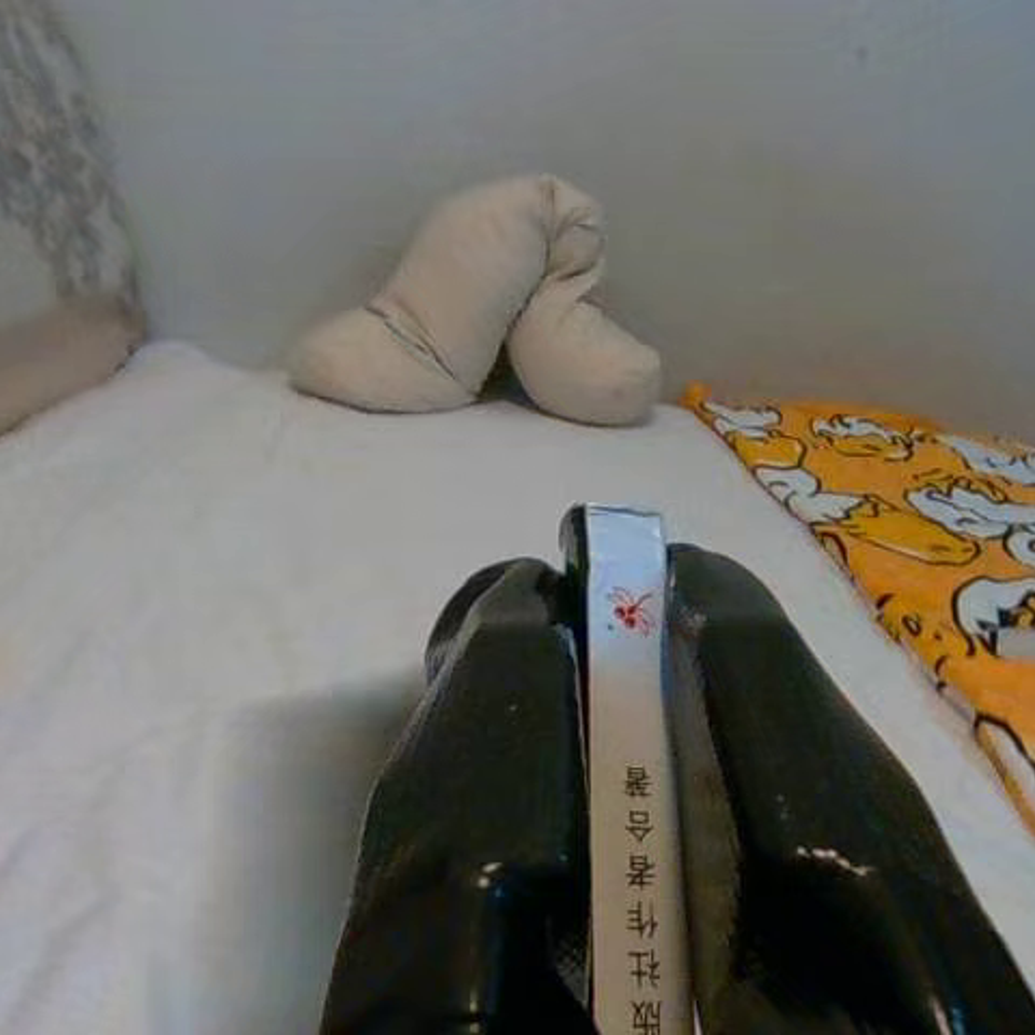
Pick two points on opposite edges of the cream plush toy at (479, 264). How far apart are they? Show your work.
Physical size ≈ 27.6 cm
Opposite edges: (471, 403), (485, 185)
Size in the image = √((485 − 471)² + (403 − 185)²) = 218 px
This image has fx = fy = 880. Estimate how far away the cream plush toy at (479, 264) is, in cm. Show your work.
Depth = focal length × physical size / size in the image = 880 × 27.6 / 218 = 111.4 cm
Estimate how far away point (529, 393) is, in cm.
116.2
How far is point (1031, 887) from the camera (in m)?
0.430
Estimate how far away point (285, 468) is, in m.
0.843
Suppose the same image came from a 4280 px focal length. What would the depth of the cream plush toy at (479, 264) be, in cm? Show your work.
Depth = focal length × physical size / size in the image = 4280 × 27.6 / 218 = 541.9 cm
